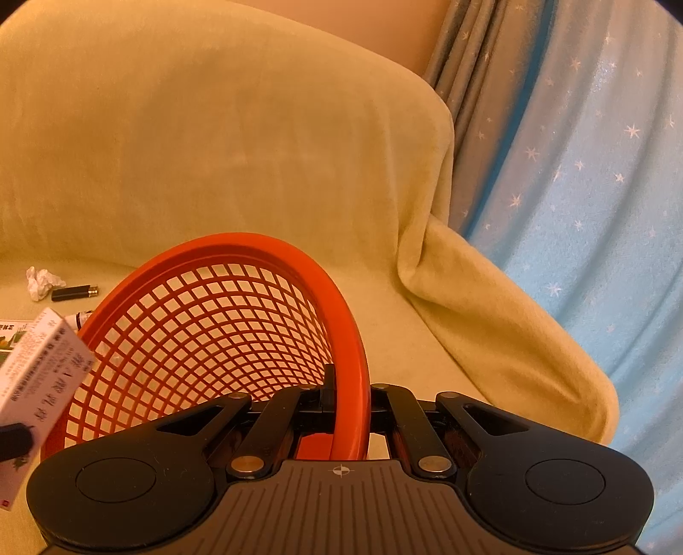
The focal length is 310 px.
Question: What distance is the spot at x=159, y=68 from the camera at?
Answer: I'd estimate 28.5 cm.

Question: What distance is the spot at x=513, y=360 from the camera at?
Answer: I'd estimate 46.5 cm.

Question: What distance is the spot at x=355, y=390 from the camera at?
Answer: I'd estimate 9.0 cm.

Question: What distance is the spot at x=229, y=77 from the camera at?
Answer: I'd estimate 34.4 cm.

Question: What distance is the spot at x=573, y=223 from the camera at?
Answer: I'd estimate 47.7 cm.

